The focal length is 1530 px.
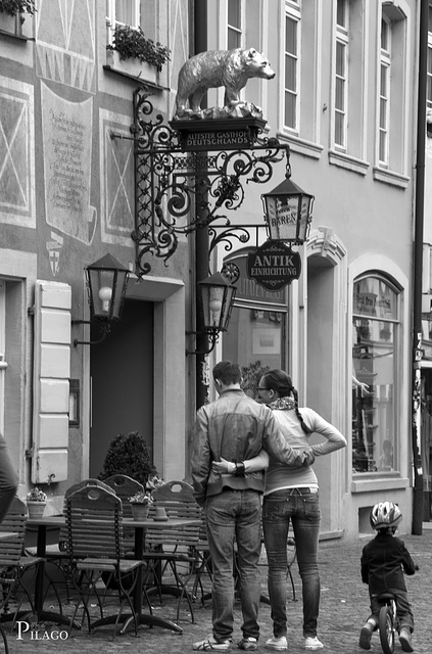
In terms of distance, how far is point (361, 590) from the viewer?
13.2 meters

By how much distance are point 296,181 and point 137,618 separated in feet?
25.6

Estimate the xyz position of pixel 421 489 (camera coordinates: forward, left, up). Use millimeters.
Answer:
(20156, -2708, -2149)

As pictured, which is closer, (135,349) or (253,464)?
(253,464)

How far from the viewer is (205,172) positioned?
1367 cm

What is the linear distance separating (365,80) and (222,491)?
10661 mm

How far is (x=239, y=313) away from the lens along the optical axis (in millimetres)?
16156

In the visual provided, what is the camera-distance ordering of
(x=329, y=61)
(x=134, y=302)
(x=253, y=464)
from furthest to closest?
(x=329, y=61), (x=134, y=302), (x=253, y=464)

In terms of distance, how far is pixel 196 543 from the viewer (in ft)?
36.2

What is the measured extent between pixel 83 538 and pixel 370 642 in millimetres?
1957

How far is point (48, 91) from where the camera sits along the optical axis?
12.4m

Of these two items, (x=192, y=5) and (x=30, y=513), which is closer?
(x=30, y=513)

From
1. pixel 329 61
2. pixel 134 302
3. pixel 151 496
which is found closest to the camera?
pixel 151 496

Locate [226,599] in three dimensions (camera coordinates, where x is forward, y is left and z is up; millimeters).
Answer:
(9188, -61, -1636)

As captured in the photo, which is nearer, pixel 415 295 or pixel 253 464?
pixel 253 464

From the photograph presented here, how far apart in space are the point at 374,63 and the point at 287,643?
11.1 m

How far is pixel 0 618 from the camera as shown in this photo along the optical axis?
9.90 m

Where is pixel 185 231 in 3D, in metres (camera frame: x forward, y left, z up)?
(13.65, 0.27, 0.85)

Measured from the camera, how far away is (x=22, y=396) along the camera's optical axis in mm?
12070

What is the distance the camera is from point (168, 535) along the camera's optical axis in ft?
36.4

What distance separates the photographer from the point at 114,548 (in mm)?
9805

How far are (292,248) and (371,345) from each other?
3.01m

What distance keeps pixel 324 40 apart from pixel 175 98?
4230 millimetres
